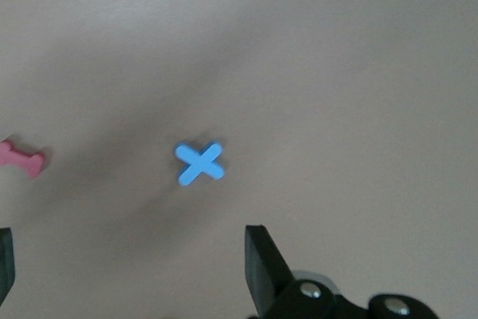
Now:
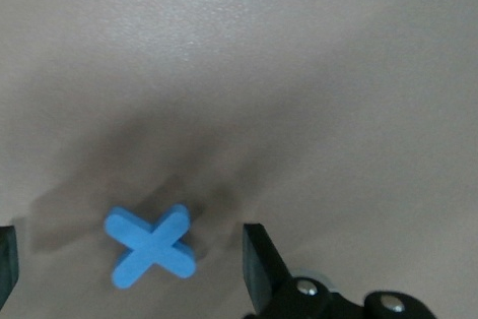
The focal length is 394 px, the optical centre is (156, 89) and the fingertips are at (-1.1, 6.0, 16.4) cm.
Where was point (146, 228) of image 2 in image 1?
[197, 153]
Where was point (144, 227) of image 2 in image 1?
[196, 152]
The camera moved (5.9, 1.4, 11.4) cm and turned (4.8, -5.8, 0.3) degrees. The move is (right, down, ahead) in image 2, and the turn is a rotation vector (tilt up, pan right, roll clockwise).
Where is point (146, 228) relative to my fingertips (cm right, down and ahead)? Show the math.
Match in image 1: (197, 153)
Lens distortion: small
With the camera's turn undone = (197, 153) rotated by (-4.8, 5.8, -0.3) degrees = (239, 188)
Parallax in x = 239 − 146 = 93 px
Pixels from centre = 239 − 156 = 83 px
Depth = (focal length × move right − pixels from centre × move ahead) / parallax = (394 × 5.9 − 83 × 11.4) / 93 = (2324.6 − 946.2) / 93 = 1378.4 / 93 = 14.8 cm
Right of the camera = (x − centre x) × depth / focal length = (146 − 156) × 14.8 / 394 = -0.4 cm
Down from the camera = (y − centre y) × depth / focal length = (228 − 89) × 14.8 / 394 = 5.2 cm
From the fingertips = (right, down, depth) − fingertips = (-0.4, 5.2, 14.8) − (-1.1, 6.0, 16.4) = (0.7, -0.8, -1.6) cm
Between the fingers? yes
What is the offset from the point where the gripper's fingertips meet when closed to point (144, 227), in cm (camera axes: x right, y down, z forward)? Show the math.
Match in image 1: (196, 152)
Lens distortion: small
With the camera's turn undone = (196, 152) rotated by (-4.8, 5.8, -0.3) degrees = (238, 187)
Parallax in x = 238 − 144 = 94 px
Pixels from centre = 238 − 156 = 82 px
Depth = (focal length × move right − pixels from centre × move ahead) / parallax = (394 × 5.9 − 82 × 11.4) / 94 = (2324.6 − 934.8) / 94 = 1389.8 / 94 = 14.8 cm
Right of the camera = (x − centre x) × depth / focal length = (144 − 156) × 14.8 / 394 = -0.5 cm
Down from the camera = (y − centre y) × depth / focal length = (227 − 89) × 14.8 / 394 = 5.2 cm
From the fingertips = (right, down, depth) − fingertips = (-0.5, 5.2, 14.8) − (-1.1, 6.0, 16.4) = (0.6, -0.8, -1.6) cm
Between the fingers? yes
